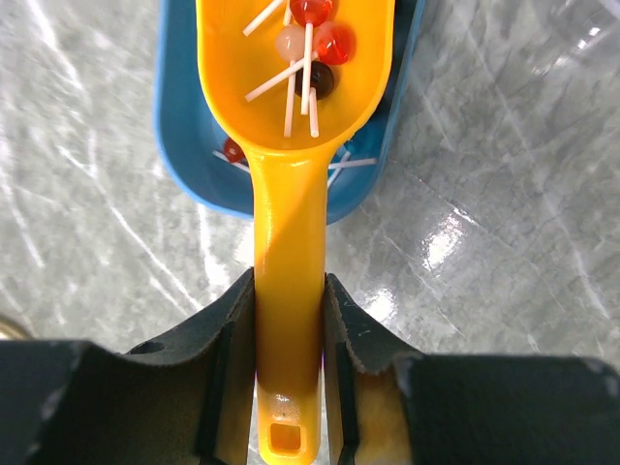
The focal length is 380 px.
the candies at pixel (316, 43) distance from lens: 13.1 cm.
the yellow scoop at pixel (295, 106) camera range: 13.1 cm.
depth of the blue tray at pixel (184, 145): 18.0 cm.
pixel (267, 418) camera range: 13.2 cm.
pixel (362, 320)-pixel (597, 85) closer to camera: Pixel (362, 320).
distance from camera to pixel (74, 335): 27.1 cm.
